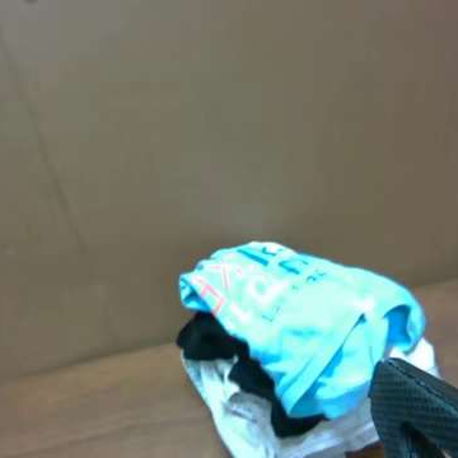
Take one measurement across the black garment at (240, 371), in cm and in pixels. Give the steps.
Real size ≈ 20.1 cm
Opposite edges: (186, 325), (308, 429)
Size in the image = √((308 − 186)² + (429 − 325)²) = 160 px
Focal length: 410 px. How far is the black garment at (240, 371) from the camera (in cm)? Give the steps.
Depth = focal length × real size / size in the image = 410 × 20.1 / 160 = 51.5 cm
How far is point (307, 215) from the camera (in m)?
0.632
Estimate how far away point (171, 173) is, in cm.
57.8
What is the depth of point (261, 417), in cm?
44.8
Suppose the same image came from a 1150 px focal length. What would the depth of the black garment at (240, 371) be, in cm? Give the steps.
Depth = focal length × real size / size in the image = 1150 × 20.1 / 160 = 144.5 cm
